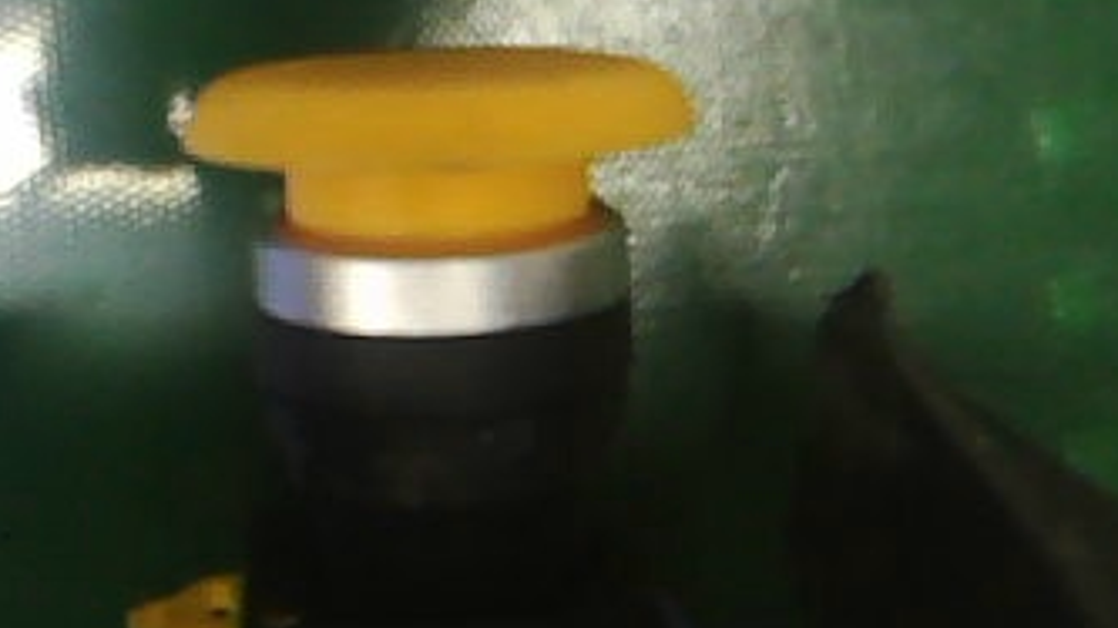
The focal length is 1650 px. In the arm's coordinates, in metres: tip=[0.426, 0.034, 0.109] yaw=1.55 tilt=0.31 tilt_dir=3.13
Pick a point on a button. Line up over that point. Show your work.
Button: at (444, 384)
Where the gripper would land: (355, 582)
Gap right in the image: about 0.005 m
Gap up in the image: about 0.016 m
Image right, in the arm's axes = (cos(yaw), sin(yaw)) = (cos(1.55), sin(1.55)) = (0.021, 1.000)
Image up, in the arm's axes = (-sin(yaw), cos(yaw)) = (-1.000, 0.021)
Move = gap right * image right + gap up * image up = 0.005 * (0.021, 1.000) + 0.016 * (-1.000, 0.021) = (-0.016, 0.005) m
New position = tip + move = (0.426, 0.034) + (-0.016, 0.005) = (0.410, 0.039) m
Length of the move = sqrt((-0.016)^2 + 0.005^2) = 0.017 m
Lined up before the move (within 0.02 m)? 0.017 < 0.02, so yes
